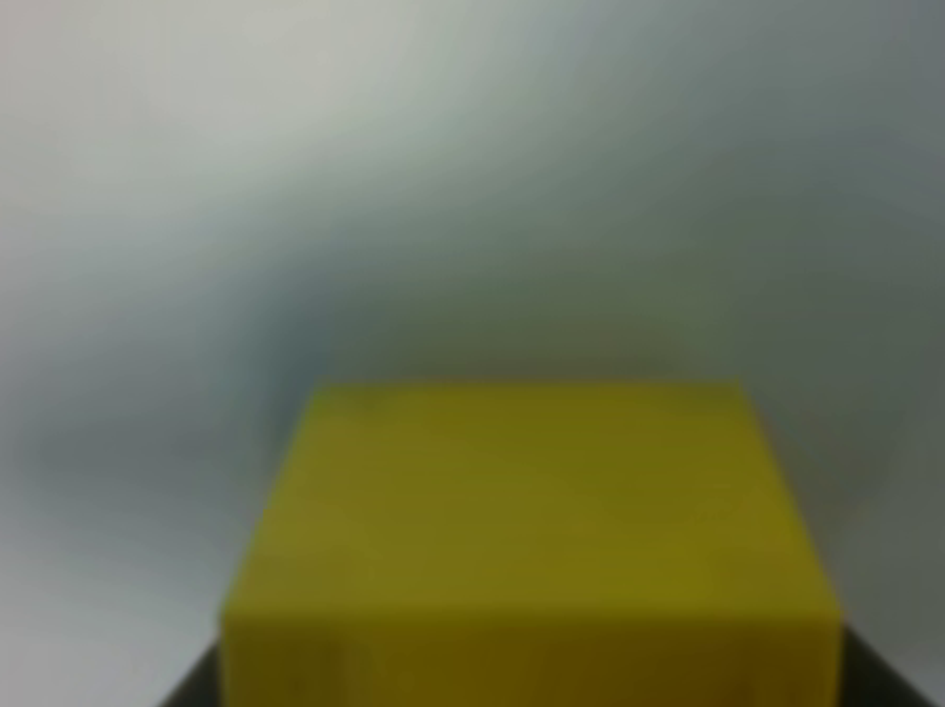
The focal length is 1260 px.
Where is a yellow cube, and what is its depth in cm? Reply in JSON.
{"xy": [533, 615], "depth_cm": 8.9}
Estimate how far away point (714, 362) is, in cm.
11.8
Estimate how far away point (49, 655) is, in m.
0.106
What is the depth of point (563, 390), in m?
0.122
